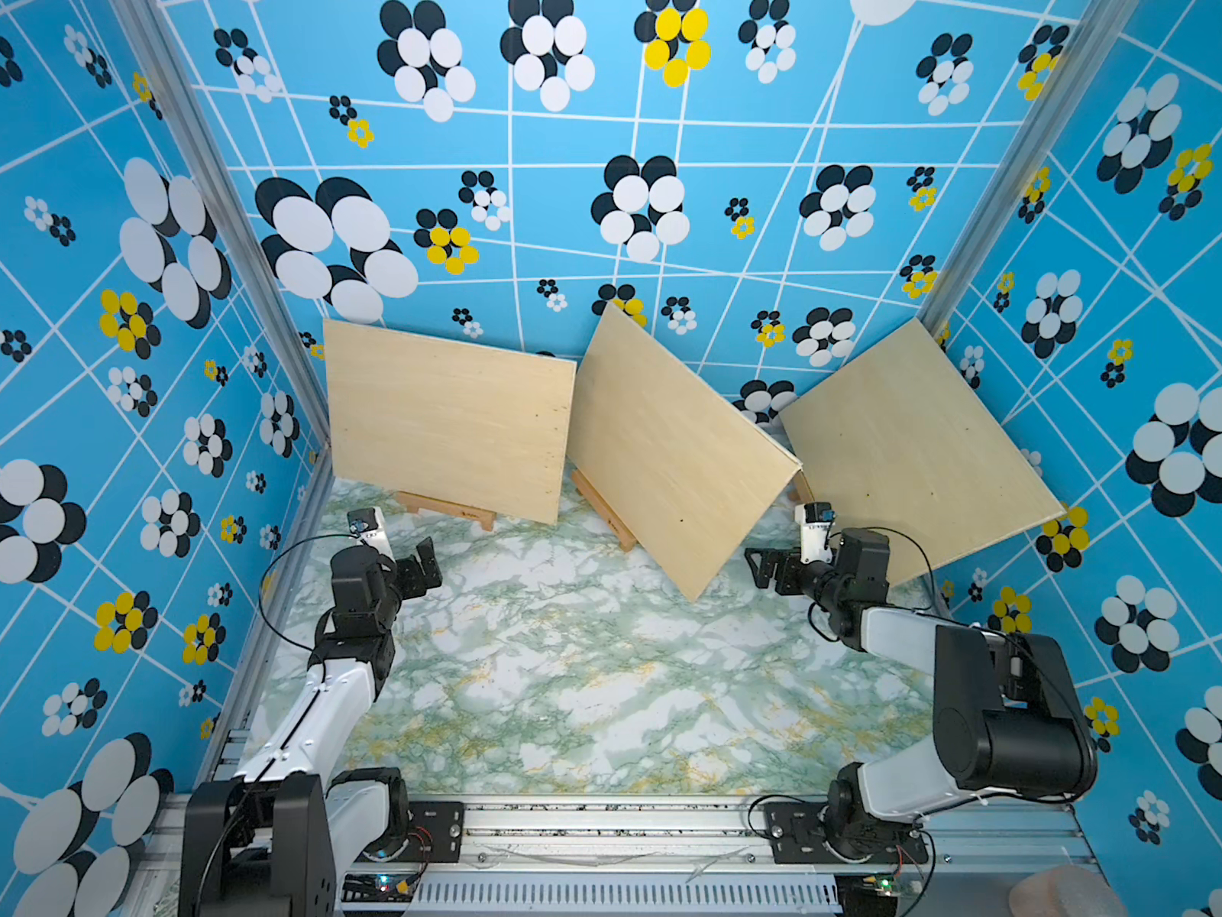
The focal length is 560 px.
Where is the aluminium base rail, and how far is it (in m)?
(466, 856), 0.737 m
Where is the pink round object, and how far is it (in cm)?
(1058, 894), 69.6 cm
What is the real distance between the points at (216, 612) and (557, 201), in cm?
85.0
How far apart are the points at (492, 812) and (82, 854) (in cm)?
47.9
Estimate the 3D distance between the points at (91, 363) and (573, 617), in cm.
74.0
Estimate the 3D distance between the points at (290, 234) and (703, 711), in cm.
101.0
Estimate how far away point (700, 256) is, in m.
0.97
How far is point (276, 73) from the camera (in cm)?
76.4
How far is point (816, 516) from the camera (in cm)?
83.9
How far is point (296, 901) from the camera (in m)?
0.40
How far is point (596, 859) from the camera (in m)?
0.74
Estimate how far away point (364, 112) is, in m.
0.80
